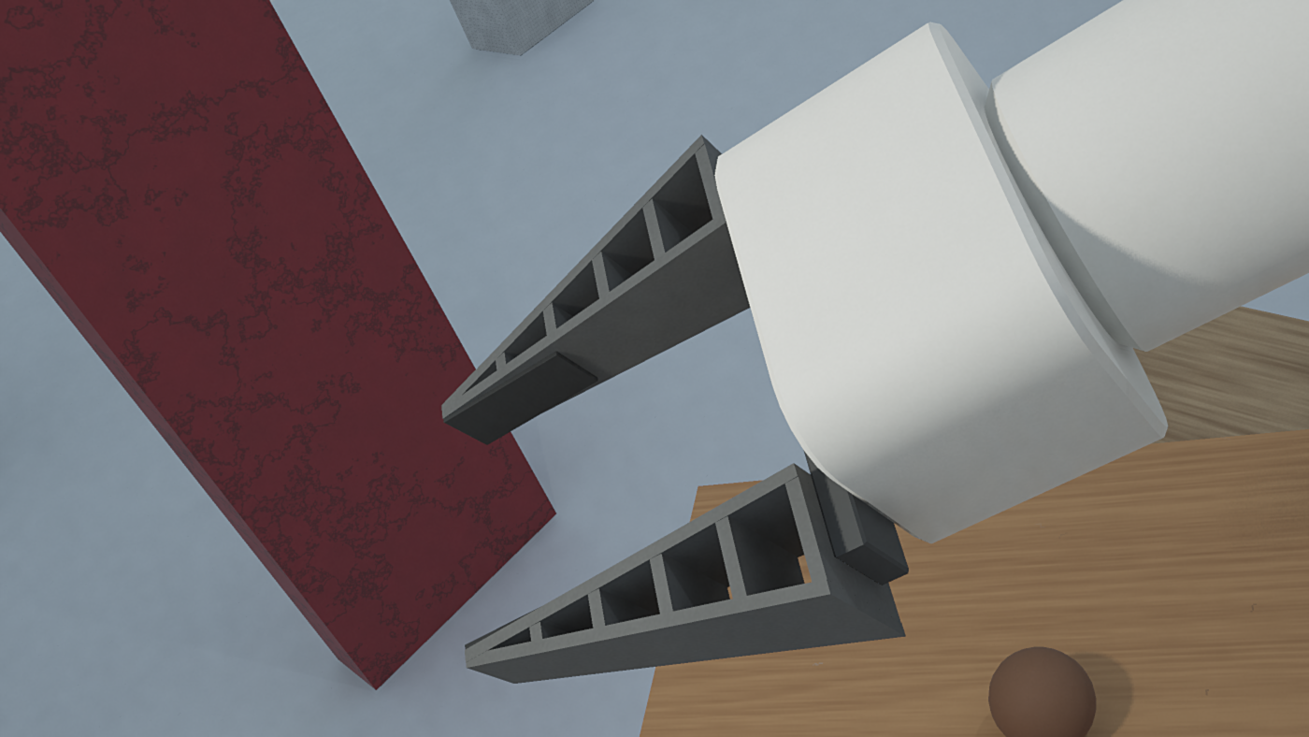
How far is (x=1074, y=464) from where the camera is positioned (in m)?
0.21

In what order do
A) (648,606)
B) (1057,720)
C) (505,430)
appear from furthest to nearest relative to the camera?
(1057,720) → (505,430) → (648,606)

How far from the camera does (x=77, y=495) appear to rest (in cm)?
262.6

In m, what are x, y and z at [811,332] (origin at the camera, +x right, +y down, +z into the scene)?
(0.024, -0.006, 0.197)

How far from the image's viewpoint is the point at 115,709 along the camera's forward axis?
208.8 centimetres

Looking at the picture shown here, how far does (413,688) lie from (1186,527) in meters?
1.52

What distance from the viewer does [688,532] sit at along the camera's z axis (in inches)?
8.56

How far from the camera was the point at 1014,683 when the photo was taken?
482 mm

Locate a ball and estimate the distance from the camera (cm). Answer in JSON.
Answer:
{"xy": [1042, 695], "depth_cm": 47.5}

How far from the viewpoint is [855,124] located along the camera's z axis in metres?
0.21

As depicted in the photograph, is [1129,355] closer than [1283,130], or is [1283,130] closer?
[1283,130]

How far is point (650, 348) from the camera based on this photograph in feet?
0.88

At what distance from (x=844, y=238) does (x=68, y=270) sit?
1437 mm

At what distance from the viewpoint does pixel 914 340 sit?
18.7cm

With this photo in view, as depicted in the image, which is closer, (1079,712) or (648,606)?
(648,606)

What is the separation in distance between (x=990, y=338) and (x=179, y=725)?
2069 mm

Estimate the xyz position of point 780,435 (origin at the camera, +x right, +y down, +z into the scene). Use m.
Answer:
(0.201, 0.107, 2.046)

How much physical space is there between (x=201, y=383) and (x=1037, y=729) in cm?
133.4
